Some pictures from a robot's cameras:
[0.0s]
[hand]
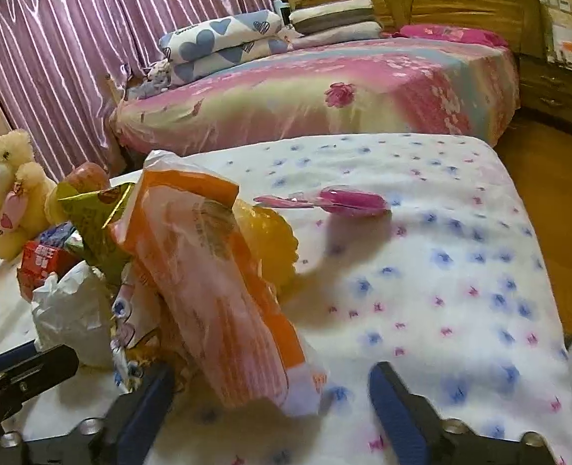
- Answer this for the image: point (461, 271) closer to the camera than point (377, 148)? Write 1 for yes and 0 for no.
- 1
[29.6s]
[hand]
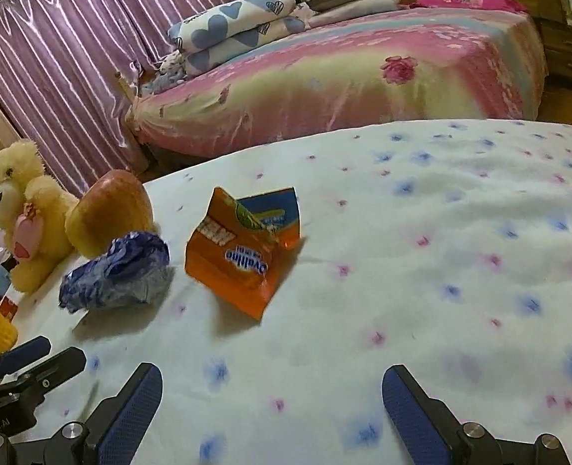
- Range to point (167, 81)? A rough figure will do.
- It's roughly 1.55 m from the lens.
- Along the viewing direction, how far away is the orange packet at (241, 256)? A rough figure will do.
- Looks like 0.17 m.
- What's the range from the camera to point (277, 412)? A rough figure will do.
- Looks like 0.12 m.
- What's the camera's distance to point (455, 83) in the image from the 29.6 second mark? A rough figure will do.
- 0.41 m, roughly.
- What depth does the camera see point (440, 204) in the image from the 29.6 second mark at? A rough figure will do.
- I'd estimate 0.17 m.
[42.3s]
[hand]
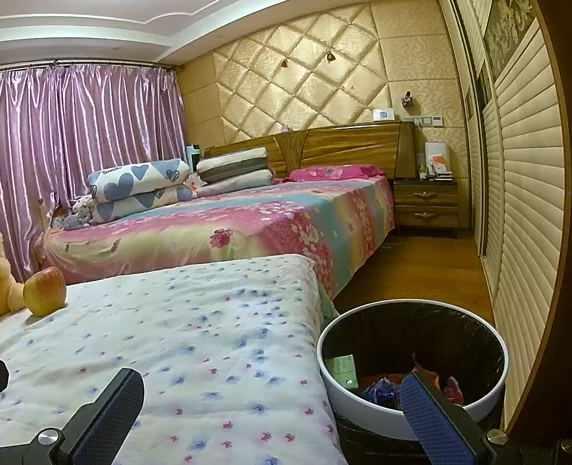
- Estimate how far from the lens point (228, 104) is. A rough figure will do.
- About 3.18 m.
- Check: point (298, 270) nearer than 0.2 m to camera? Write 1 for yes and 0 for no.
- 0
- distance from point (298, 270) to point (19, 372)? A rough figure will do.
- About 0.41 m.
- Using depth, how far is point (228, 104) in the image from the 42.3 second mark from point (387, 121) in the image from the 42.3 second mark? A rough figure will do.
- Roughly 1.72 m.
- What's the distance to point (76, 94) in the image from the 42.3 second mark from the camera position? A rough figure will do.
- Maybe 2.23 m.
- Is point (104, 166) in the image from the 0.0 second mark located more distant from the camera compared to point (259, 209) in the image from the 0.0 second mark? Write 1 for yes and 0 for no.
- 1
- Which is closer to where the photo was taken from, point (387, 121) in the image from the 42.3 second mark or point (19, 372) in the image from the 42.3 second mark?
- Point (19, 372) in the image from the 42.3 second mark is in front.
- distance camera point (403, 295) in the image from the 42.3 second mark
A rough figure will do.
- 1.34 m or so.
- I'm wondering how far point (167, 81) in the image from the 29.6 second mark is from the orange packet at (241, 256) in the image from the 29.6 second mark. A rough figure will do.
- Straight line: 1.78 m.
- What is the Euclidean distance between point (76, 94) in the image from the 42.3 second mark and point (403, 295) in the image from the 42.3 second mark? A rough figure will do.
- Around 3.12 m.
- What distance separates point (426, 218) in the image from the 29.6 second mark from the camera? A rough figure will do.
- The depth is 0.17 m.
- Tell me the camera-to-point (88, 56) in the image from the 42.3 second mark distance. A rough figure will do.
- Maybe 2.24 m.
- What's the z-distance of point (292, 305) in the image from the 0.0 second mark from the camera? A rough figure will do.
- Roughly 0.16 m from the viewpoint.
